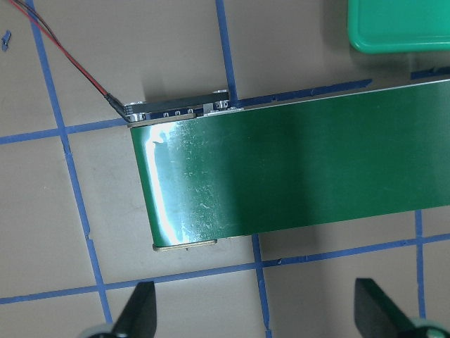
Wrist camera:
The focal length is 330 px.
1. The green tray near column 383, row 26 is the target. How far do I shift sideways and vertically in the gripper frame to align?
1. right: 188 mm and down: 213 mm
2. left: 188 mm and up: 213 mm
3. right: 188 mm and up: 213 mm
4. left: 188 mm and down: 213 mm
3.
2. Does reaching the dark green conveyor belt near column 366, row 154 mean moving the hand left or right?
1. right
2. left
1.
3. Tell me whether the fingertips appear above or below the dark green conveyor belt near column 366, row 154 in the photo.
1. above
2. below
2.
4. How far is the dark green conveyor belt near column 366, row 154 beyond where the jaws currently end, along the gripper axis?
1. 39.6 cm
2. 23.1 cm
2.
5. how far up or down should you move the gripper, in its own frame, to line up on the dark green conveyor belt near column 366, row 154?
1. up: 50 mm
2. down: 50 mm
1.
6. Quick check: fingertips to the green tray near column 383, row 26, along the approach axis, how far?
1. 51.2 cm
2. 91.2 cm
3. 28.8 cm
3.
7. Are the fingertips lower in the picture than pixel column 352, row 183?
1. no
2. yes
2.
